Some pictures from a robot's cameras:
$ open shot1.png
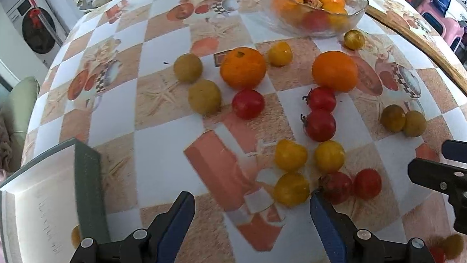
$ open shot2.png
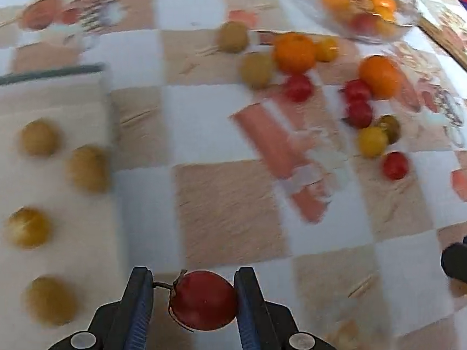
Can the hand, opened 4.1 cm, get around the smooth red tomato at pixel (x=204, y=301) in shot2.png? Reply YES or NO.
YES
